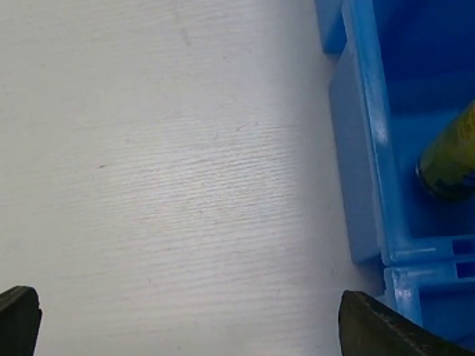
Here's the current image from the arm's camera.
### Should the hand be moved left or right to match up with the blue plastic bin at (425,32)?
Right, I think.

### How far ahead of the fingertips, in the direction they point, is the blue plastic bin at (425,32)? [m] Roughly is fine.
Roughly 0.21 metres ahead of the tips.

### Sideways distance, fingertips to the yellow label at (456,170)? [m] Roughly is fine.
Around 0.15 metres to the right.

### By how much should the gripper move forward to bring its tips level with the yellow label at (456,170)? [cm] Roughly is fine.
It's 15 centimetres.

